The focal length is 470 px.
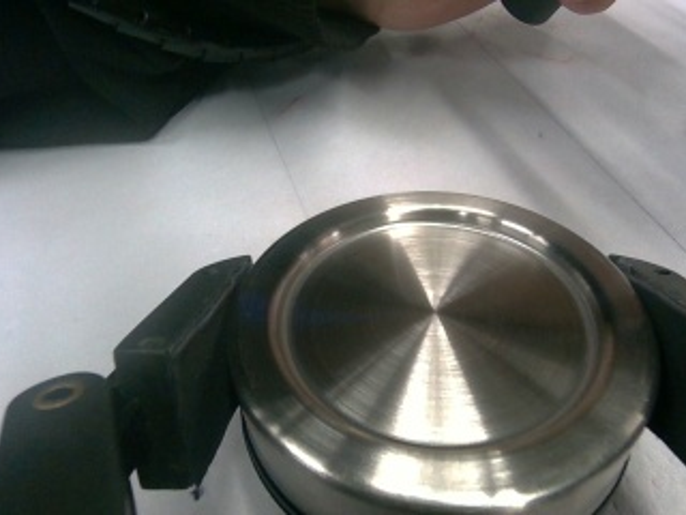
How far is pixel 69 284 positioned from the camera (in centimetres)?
14.0

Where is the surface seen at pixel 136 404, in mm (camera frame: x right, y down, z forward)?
(-28, 20, 66)

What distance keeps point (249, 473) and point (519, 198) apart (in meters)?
0.104

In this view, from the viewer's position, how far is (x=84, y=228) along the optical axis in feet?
0.496

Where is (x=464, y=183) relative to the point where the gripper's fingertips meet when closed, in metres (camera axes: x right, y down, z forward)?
(0.019, -0.030, 0.032)

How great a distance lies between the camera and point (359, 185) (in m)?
0.148

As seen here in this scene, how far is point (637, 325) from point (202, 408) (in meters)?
0.069

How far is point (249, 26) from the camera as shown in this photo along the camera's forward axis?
15.6cm

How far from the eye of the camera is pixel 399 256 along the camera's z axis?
0.085m

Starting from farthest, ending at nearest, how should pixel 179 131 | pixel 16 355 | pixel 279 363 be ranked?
pixel 179 131 → pixel 16 355 → pixel 279 363

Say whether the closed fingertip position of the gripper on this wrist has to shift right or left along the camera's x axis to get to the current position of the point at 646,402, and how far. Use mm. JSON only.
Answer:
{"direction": "right", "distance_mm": 24}

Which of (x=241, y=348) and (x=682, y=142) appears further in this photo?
(x=682, y=142)

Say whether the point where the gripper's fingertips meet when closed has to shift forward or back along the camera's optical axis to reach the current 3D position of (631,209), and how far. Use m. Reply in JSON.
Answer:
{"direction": "forward", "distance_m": 0.019}

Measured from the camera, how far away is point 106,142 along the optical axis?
0.567 feet

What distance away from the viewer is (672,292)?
7.3 cm

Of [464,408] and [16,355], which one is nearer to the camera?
[464,408]

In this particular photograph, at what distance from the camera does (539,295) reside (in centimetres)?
7.6

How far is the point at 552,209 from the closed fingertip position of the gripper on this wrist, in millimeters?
53

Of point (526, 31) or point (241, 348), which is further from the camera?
point (526, 31)

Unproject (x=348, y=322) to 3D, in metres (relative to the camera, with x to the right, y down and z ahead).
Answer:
(0.001, 0.011, 0.077)

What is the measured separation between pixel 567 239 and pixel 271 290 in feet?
0.178

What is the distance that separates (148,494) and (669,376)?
0.093 metres

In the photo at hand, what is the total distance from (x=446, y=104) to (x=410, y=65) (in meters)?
0.027

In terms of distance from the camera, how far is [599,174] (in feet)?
0.456

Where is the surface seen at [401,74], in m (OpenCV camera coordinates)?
(0.023, -0.071, 0.178)

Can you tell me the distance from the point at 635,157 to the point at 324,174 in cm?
10.0

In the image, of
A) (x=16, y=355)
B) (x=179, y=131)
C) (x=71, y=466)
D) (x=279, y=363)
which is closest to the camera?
(x=71, y=466)
